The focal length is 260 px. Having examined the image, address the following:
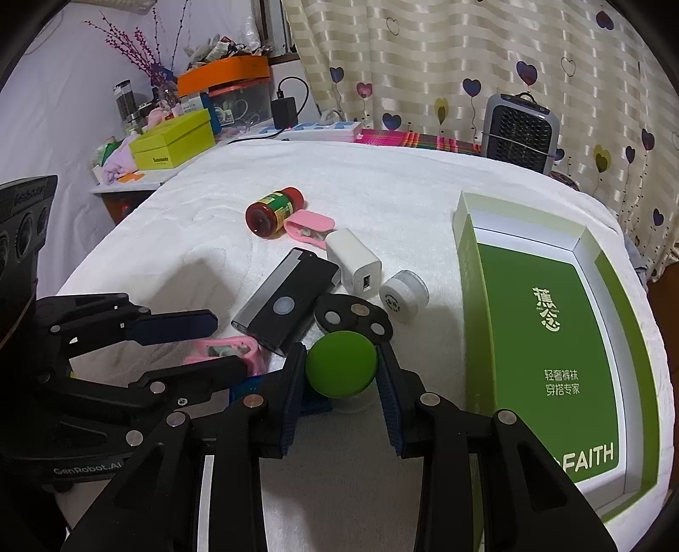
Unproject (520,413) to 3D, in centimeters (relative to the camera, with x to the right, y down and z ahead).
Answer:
(9.9, 7.1, 10.3)

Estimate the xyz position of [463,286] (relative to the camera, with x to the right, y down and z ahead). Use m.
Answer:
(0.085, 0.002, 0.163)

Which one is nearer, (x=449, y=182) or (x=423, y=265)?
(x=423, y=265)

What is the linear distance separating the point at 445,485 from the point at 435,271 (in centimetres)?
15.5

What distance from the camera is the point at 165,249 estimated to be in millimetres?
228

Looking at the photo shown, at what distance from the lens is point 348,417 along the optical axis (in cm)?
12.1

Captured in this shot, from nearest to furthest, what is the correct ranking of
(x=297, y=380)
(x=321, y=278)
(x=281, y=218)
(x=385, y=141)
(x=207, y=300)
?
(x=297, y=380)
(x=321, y=278)
(x=207, y=300)
(x=281, y=218)
(x=385, y=141)

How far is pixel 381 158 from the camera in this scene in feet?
1.033

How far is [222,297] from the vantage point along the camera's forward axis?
0.594 ft

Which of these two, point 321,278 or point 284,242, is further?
point 284,242

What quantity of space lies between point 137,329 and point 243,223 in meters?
0.154

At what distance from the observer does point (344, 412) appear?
0.403 ft

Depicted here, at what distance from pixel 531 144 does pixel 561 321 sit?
0.275 m

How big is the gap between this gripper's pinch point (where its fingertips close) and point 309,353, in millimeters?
21

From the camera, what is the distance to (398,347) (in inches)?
5.71

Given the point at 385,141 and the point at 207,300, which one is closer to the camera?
the point at 207,300

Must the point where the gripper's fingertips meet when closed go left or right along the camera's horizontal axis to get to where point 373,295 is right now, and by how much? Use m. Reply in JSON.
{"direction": "right", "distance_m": 0.022}

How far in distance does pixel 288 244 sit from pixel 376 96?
54.7 cm

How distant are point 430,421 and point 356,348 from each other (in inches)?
1.99

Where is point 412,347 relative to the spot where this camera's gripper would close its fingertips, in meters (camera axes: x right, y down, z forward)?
(0.042, 0.000, 0.015)

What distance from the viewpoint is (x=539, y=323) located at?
0.139 metres

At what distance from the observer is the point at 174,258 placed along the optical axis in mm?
217

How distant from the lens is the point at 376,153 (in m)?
0.324

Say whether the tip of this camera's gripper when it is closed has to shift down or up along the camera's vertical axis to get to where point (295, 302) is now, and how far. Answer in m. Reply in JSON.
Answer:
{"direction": "up", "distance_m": 0.026}

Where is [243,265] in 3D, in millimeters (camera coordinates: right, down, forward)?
(-76, -15, 201)

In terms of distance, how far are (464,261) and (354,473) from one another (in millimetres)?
148

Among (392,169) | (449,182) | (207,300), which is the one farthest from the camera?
(392,169)
